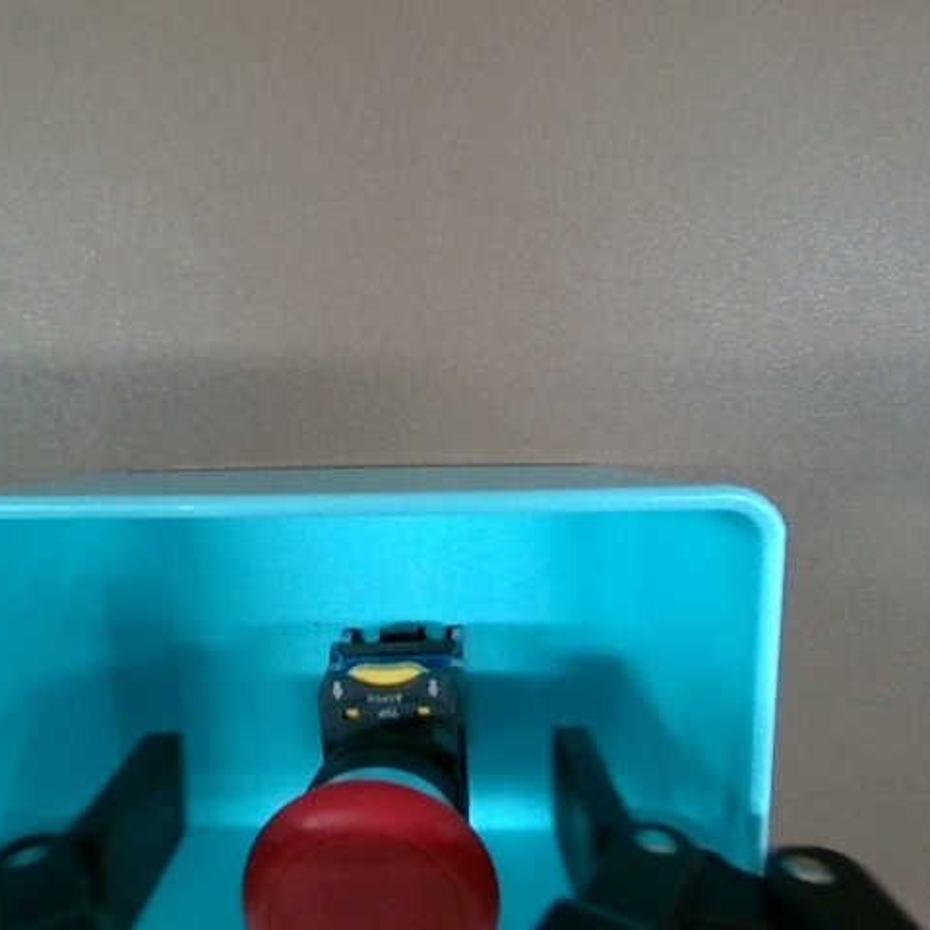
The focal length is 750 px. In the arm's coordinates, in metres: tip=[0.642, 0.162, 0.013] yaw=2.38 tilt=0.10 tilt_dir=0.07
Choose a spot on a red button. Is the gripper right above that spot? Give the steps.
Red button: pixel (372, 876)
Spot straight below the gripper: (381, 708)
Offset right in the picture ~ 0.008 m
Offset up in the picture ~ 0.016 m (measured in the arm's xy plane; from this camera angle, the point appears below the landing spot)
Picture right, in the arm's axes = (cos(yaw), sin(yaw)) = (cos(2.38), sin(2.38)) = (-0.724, 0.690)
Picture up, in the arm's axes = (-sin(yaw), cos(yaw)) = (-0.690, -0.724)
Move = offset right * picture right + offset up * picture up = 0.008 * (-0.724, 0.690) + 0.016 * (-0.690, -0.724) = (-0.017, -0.006) m
New position = tip + move = (0.642, 0.162) + (-0.017, -0.006) = (0.625, 0.156) m
Length of the move = sqrt((-0.017)**2 + (-0.006)**2) = 0.018 m
Lined up (within 0.02 m)? 0.018 < 0.02, so yes
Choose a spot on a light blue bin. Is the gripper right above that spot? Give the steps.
Light blue bin: pixel (24, 620)
Spot straight below the gripper: (381, 708)
Offset right in the picture ~ -0.074 m
Offset up in the picture ~ 0.032 m
Picture right, in the arm's axes = (cos(yaw), sin(yaw)) = (cos(2.38), sin(2.38)) = (-0.724, 0.690)
Picture up, in the arm's axes = (-sin(yaw), cos(yaw)) = (-0.690, -0.724)
Move = offset right * picture right + offset up * picture up = -0.074 * (-0.724, 0.690) + 0.032 * (-0.690, -0.724) = (0.031, -0.074) m
New position = tip + move = (0.642, 0.162) + (0.031, -0.074) = (0.673, 0.088) m
Length of the move = sqrt(0.031**2 + (-0.074)**2) = 0.080 m
Lined up (within 0.02 m)? 0.080 >= 0.02, so no
